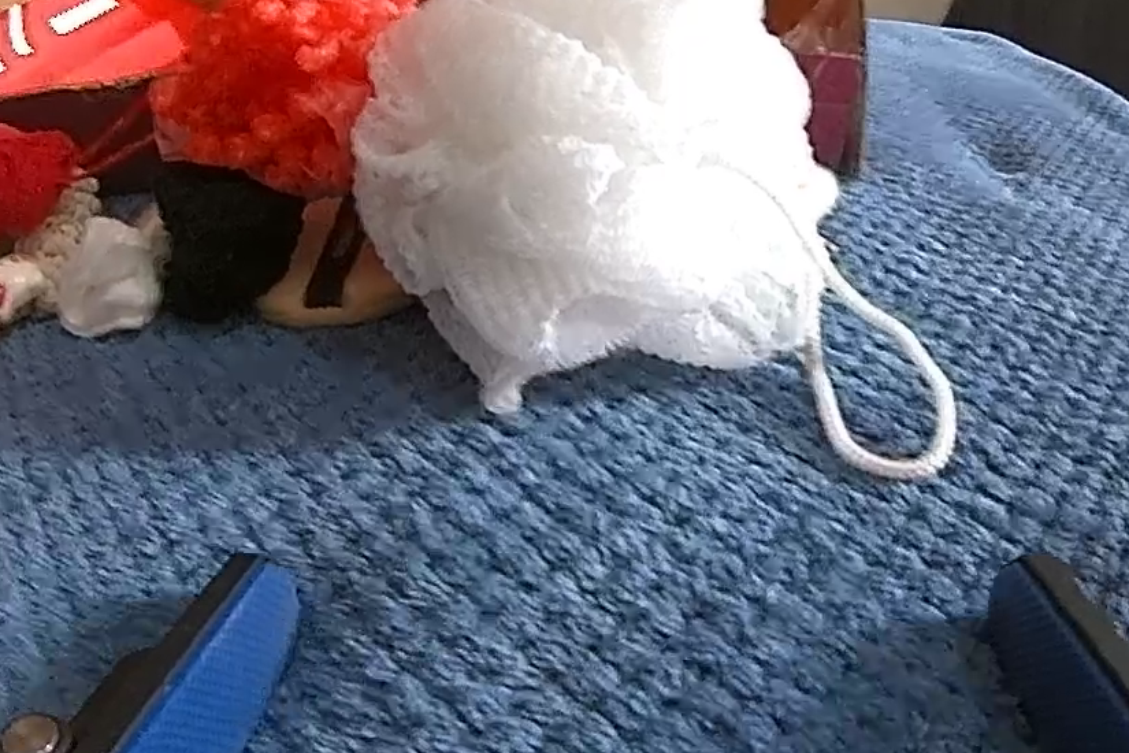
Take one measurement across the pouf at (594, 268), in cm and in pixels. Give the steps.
True size ~ 7.8 cm
Opposite edges: (440, 336), (824, 168)
Size in the image = sqrt((824 - 440)**2 + (336 - 168)**2) = 419 px
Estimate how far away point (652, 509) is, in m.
0.13
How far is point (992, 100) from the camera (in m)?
0.34
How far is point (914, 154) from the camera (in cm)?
27.2
